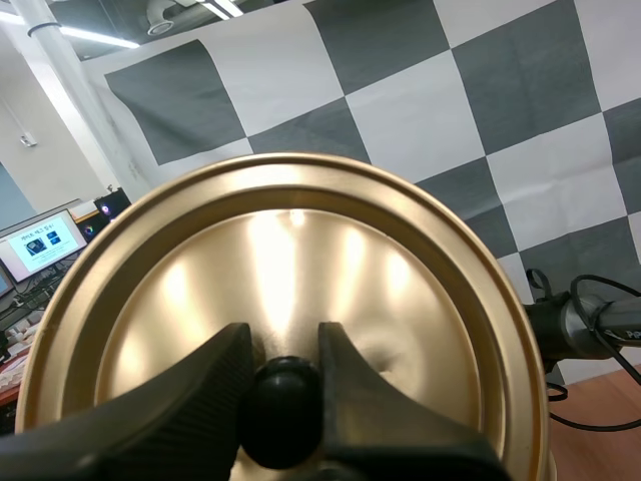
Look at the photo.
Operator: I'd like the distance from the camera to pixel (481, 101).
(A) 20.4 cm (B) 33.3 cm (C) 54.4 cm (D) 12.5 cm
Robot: (C)
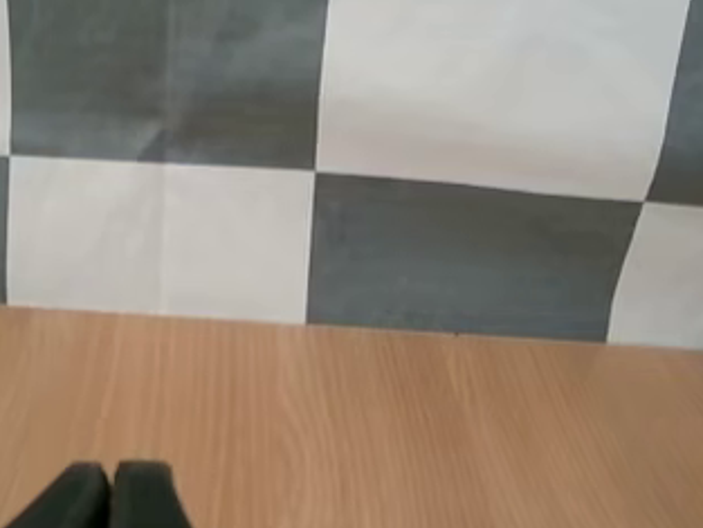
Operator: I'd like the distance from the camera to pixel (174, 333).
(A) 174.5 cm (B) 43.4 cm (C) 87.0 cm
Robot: (B)
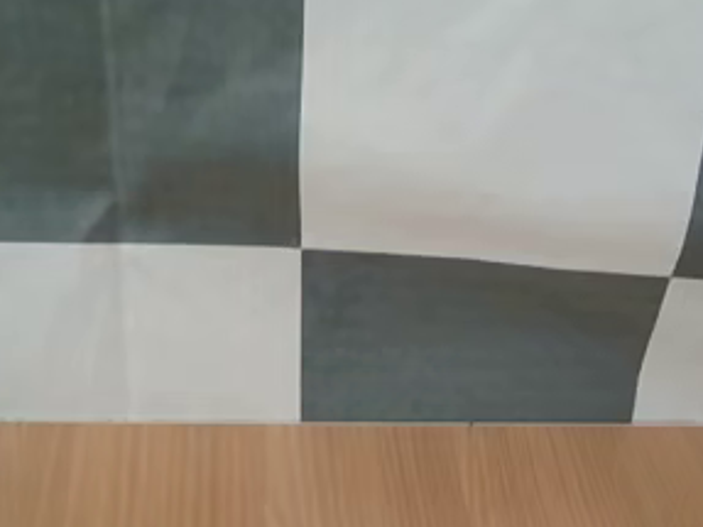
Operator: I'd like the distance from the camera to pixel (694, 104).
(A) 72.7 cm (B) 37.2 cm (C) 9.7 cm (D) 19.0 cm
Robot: (B)
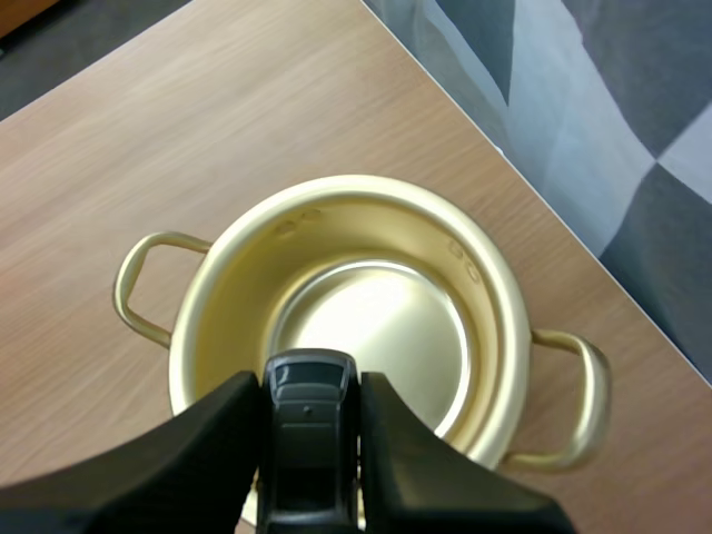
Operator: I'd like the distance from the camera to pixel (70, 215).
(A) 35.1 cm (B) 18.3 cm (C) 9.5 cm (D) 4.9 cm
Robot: (A)
